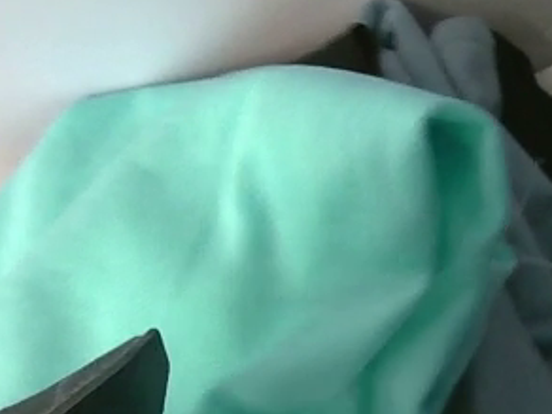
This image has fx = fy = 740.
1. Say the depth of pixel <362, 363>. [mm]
154 millimetres
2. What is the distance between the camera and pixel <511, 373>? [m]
0.171 metres
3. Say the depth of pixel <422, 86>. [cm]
21.9 centimetres
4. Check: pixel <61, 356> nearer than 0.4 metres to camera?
yes
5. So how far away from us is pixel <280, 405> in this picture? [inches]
6.1 inches
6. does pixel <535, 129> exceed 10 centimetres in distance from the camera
yes
